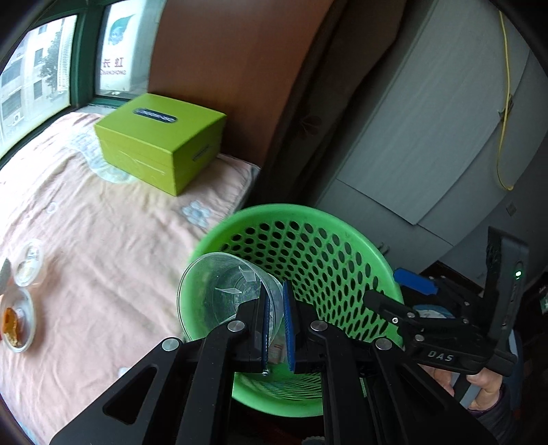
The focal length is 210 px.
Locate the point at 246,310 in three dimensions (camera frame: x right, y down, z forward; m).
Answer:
(-0.012, 0.035, 0.091)

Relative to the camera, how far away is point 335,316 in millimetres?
356

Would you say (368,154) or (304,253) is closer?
(304,253)

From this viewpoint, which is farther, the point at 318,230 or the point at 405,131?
the point at 405,131

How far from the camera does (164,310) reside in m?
0.200

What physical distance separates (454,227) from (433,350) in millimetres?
822

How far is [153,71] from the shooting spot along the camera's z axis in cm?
27.9

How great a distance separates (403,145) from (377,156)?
0.306 feet

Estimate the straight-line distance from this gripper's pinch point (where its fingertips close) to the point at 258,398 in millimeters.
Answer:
107

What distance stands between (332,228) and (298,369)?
27.0 centimetres

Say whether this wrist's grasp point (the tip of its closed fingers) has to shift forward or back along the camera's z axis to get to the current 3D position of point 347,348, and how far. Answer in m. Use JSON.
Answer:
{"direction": "back", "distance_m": 0.068}

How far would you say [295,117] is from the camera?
60.7 centimetres

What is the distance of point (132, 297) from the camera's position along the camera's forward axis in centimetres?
19.4

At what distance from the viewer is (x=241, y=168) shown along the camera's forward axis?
1.262 feet

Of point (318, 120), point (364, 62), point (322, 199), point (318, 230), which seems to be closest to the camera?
point (318, 230)

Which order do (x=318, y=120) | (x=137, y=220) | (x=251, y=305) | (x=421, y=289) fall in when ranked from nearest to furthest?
(x=251, y=305) < (x=421, y=289) < (x=137, y=220) < (x=318, y=120)

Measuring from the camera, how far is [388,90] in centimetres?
40.0

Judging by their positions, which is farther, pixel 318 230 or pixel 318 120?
pixel 318 120

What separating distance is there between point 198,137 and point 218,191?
0.096 m

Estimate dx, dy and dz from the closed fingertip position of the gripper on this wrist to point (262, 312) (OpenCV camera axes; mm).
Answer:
(-5, 0, -42)

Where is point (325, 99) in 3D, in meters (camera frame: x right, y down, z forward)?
(0.162, -0.413, 0.545)

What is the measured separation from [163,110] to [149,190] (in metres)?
0.144

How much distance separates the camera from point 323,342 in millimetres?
70

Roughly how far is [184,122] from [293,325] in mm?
320

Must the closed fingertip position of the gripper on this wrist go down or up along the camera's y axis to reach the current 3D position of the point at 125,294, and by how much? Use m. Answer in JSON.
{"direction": "down", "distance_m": 0.036}

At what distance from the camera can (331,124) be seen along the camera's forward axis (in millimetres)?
611

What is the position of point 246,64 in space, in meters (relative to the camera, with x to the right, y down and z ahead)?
(-0.045, -0.280, 0.267)
